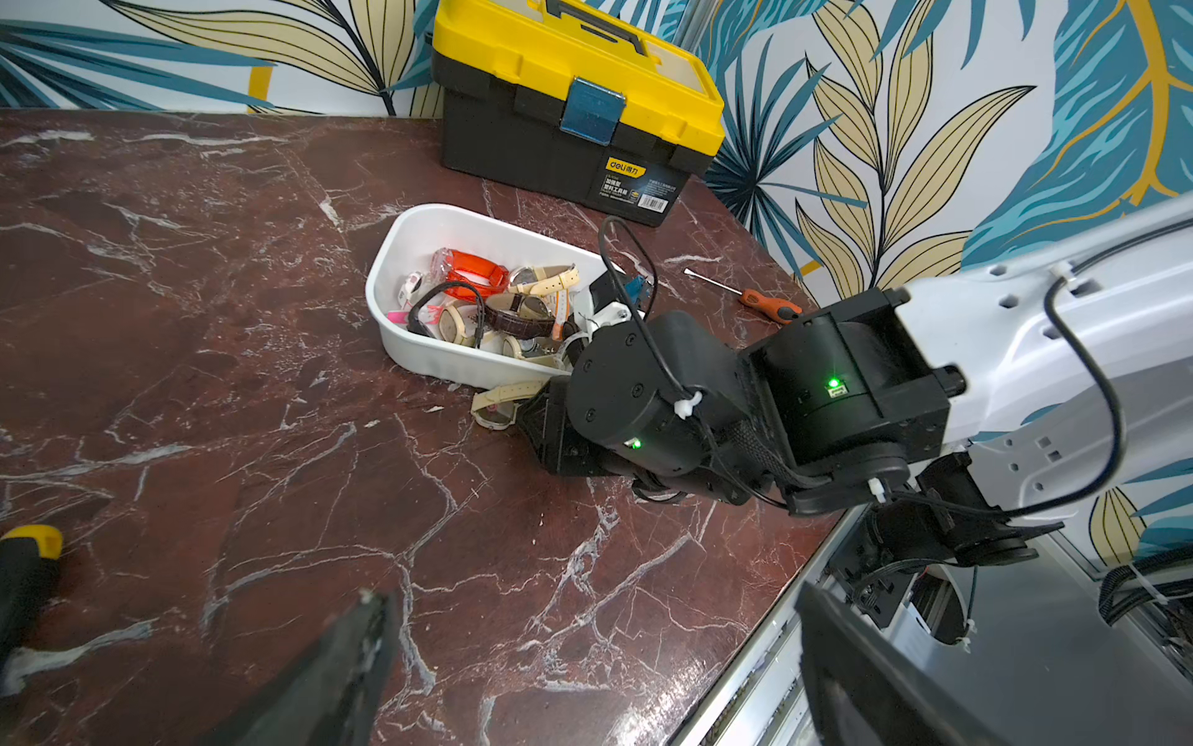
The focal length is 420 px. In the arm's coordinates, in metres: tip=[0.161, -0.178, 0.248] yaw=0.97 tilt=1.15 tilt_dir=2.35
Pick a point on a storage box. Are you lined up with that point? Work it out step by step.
Storage box: at (438, 363)
Spot straight below the gripper: (453, 673)
Gap right in the picture ≈ -0.056 m
Gap up in the picture ≈ 0.199 m
Picture right, in the arm's axes = (cos(yaw), sin(yaw)) = (cos(0.97), sin(0.97)) = (0.565, 0.825)
Picture up, in the arm's axes = (-sin(yaw), cos(yaw)) = (-0.825, 0.565)
Move = gap right * picture right + gap up * picture up = -0.056 * (0.565, 0.825) + 0.199 * (-0.825, 0.565) = (-0.196, 0.066) m
Target = tip + move = (0.161, -0.178) + (-0.196, 0.066) = (-0.035, -0.112) m
Distance to move = sqrt((-0.196)^2 + 0.066^2) = 0.207 m
Lined up (within 0.02 m)? 0.207 >= 0.02, so no
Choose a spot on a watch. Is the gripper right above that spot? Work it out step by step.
Watch: at (495, 413)
Spot straight below the gripper: (453, 673)
Gap right in the picture ≈ 0.001 m
Gap up in the picture ≈ 0.186 m
Picture right, in the arm's axes = (cos(yaw), sin(yaw)) = (cos(0.97), sin(0.97)) = (0.565, 0.825)
Picture up, in the arm's axes = (-sin(yaw), cos(yaw)) = (-0.825, 0.565)
Move = gap right * picture right + gap up * picture up = 0.001 * (0.565, 0.825) + 0.186 * (-0.825, 0.565) = (-0.153, 0.106) m
Target = tip + move = (0.161, -0.178) + (-0.153, 0.106) = (0.008, -0.072) m
Distance to move = sqrt((-0.153)^2 + 0.106^2) = 0.186 m
Lined up (within 0.02 m)? 0.186 >= 0.02, so no
